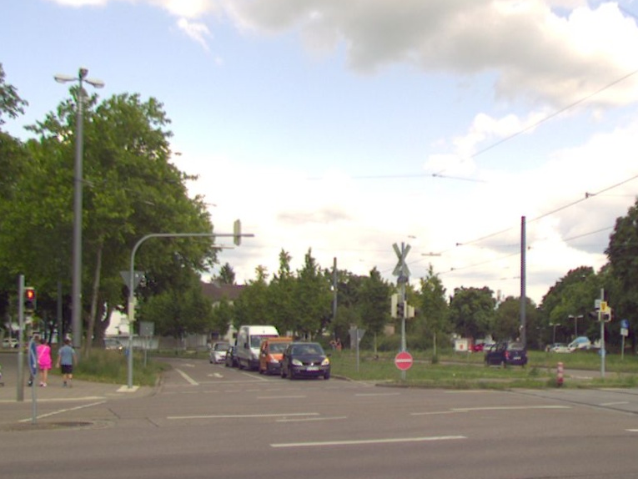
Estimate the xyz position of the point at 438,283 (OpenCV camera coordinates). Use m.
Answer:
(8.05, 2.89, 55.48)

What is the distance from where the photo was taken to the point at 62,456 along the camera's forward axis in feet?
34.1

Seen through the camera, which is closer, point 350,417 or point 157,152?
point 350,417

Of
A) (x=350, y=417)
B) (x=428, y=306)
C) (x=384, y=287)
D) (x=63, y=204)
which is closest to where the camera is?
(x=350, y=417)

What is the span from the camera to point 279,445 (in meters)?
11.6

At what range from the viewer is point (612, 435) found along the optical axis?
40.6ft

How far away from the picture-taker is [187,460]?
10.00 meters

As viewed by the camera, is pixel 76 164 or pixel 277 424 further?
pixel 76 164

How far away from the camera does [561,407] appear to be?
18.9m

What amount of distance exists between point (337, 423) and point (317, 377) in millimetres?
20149

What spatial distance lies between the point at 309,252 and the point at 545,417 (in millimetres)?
33938

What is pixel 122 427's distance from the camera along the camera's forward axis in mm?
14272

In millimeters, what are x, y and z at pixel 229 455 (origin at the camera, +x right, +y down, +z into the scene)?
(-1140, 2686, 10512)

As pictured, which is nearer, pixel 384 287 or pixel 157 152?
pixel 157 152

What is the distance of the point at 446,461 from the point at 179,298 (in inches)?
2594

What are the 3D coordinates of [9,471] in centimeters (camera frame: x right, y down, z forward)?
(-352, 257, 948)

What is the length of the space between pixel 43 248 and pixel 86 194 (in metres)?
9.81

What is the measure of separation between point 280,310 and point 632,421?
40977 mm

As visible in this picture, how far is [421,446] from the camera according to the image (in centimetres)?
1109

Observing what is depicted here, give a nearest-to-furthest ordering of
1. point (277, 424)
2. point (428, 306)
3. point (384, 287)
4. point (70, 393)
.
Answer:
1. point (277, 424)
2. point (70, 393)
3. point (428, 306)
4. point (384, 287)

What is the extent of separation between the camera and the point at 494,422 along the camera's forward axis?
14422 millimetres

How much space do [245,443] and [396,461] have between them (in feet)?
9.48

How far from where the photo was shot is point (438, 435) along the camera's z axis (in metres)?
12.6
